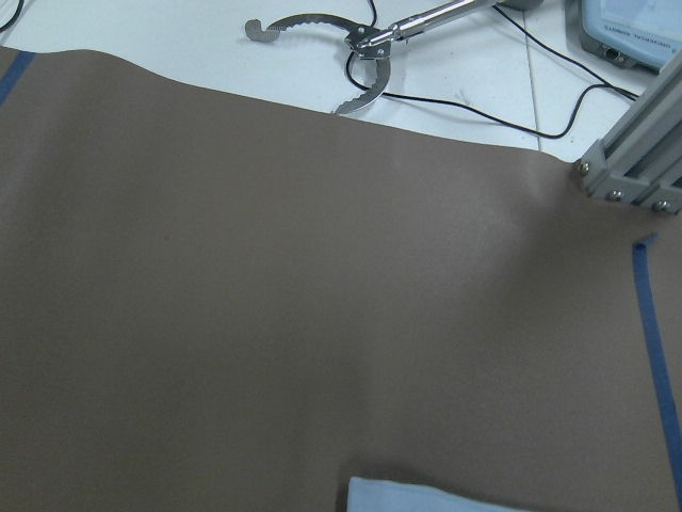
I need to know: is the spot at [46, 393] nearer the camera than the spot at [111, 126] is?
yes
From this vantage point, how far off is the spot at [528, 134] in inches?
19.9 inches
At what distance from the camera does the spot at [436, 25] appear in inches?
21.0 inches
Checking: how far is the spot at [205, 453] from my camera right now in inches?
8.5 inches
I need to know which of the spot at [207, 460] and the spot at [610, 380] is farther from the camera.
the spot at [610, 380]
